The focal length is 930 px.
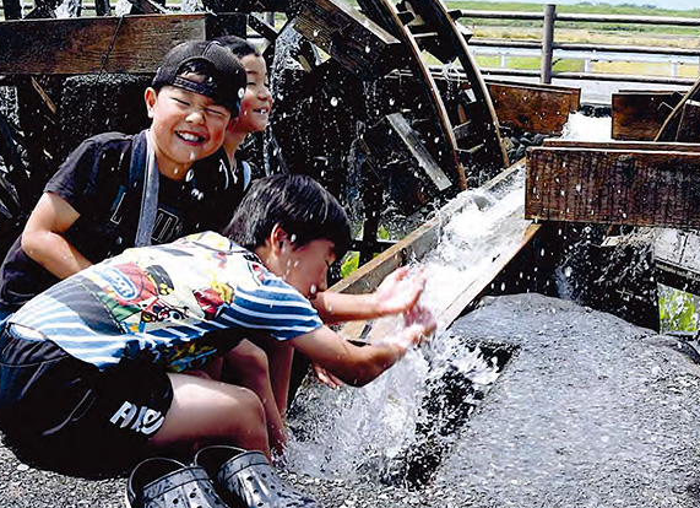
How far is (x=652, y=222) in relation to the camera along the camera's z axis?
11.8ft

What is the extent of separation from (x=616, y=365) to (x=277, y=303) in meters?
1.50

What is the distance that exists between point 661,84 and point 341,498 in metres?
14.0

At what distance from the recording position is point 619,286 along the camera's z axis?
555 cm

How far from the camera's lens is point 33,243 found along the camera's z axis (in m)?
2.76

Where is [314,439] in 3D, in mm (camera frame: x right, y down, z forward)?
(-114, 594, 2997)

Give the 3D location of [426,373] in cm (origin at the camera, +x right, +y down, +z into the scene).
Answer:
(26, 41, 320)

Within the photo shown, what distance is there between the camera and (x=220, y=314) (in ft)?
7.28

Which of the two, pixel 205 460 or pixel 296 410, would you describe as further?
pixel 296 410

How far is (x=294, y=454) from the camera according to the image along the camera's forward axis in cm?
283

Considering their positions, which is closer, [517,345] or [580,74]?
[517,345]

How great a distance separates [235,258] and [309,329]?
0.25 meters

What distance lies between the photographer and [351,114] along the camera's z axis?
23.9 feet

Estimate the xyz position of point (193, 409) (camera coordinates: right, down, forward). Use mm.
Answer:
(-395, 390, 2342)

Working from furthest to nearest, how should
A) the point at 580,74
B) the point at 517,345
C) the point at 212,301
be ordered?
1. the point at 580,74
2. the point at 517,345
3. the point at 212,301

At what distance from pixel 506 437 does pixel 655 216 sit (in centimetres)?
128

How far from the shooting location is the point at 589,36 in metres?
70.9

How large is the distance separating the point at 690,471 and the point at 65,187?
1.92 meters

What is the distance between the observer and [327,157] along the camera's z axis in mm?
7588

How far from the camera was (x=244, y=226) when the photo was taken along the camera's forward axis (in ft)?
8.13

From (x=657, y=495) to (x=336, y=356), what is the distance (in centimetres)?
91

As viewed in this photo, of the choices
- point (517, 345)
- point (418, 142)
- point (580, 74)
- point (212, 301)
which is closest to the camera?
point (212, 301)
